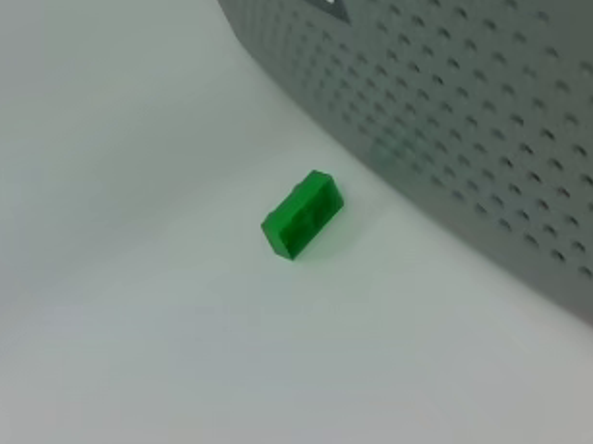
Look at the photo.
- How far off is the point at 512,192 from the point at 371,336, in centimeters? Just the number.
= 8.3
- Estimate how far from the lens the point at 371,336 is. Measure in centimeters. Just the number.
= 39.1
- Distance of the point at 271,194 from the lens, in centimeters? Just the number.
= 45.7
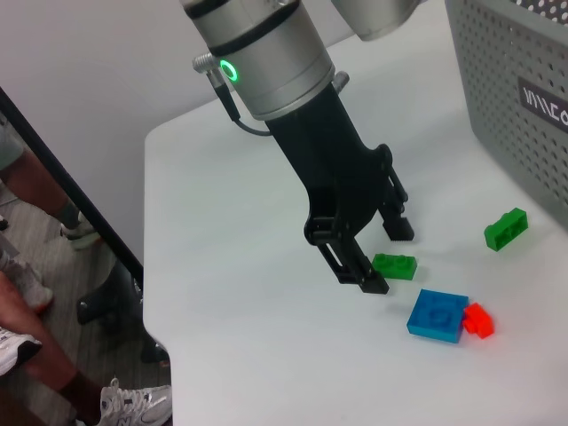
- How far off is the point at 129,309 from the point at 179,222, in centimeters? Just the number.
= 110.3
- Estimate how far from the lens the point at 129,309 is. Measure in centimeters. Just the number.
= 157.5
- Distance of the point at 37,227 from the lens, in centimeters? Just the number.
= 228.5
